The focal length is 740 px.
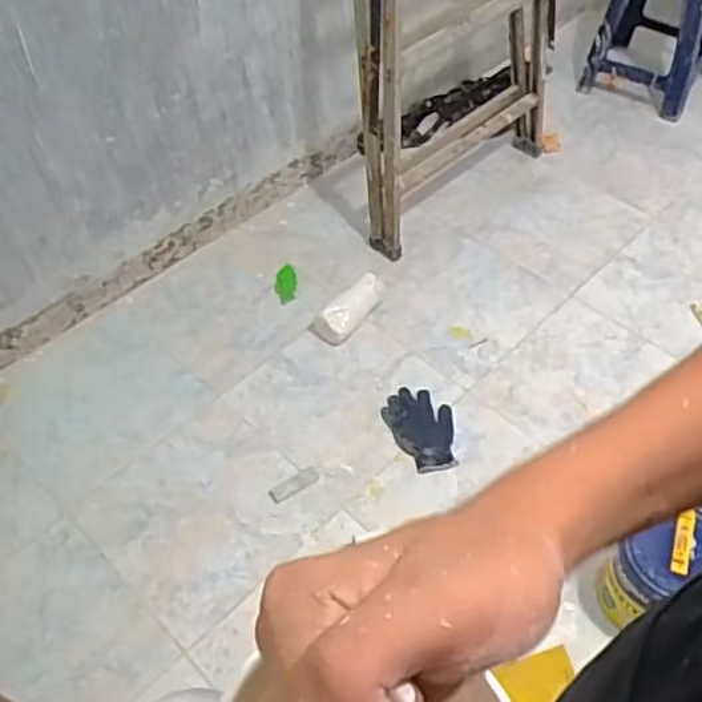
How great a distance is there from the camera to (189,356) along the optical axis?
178.9 cm

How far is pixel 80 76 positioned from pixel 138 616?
1.071 meters

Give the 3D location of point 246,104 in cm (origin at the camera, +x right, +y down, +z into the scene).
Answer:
(-26.1, -61.7, 185.9)

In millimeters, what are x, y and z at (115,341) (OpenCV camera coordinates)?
(-585, -25, 1843)

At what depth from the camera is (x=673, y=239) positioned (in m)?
2.038

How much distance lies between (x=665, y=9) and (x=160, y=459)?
2221 mm

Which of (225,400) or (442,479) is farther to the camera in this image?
(225,400)

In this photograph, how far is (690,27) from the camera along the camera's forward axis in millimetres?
2214

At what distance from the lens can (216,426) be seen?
166.7 cm

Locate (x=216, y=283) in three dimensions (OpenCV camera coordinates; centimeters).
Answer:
(-35.4, -17.6, 194.9)

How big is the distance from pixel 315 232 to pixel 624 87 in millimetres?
1224

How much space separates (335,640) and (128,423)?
1632 millimetres

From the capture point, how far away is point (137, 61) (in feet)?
5.137

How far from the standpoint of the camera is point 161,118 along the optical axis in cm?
169.7

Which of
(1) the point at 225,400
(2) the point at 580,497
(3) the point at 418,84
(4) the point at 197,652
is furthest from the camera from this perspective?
(3) the point at 418,84

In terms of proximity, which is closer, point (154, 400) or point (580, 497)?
point (580, 497)

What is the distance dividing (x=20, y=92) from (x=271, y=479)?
35.89 inches

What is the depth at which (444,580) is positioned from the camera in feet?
0.620

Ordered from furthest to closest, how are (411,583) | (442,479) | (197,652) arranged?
1. (442,479)
2. (197,652)
3. (411,583)

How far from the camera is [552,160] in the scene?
7.483ft

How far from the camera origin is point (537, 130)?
221.7 centimetres

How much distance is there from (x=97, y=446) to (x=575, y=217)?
1.400 m

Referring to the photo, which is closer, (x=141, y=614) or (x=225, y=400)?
(x=141, y=614)
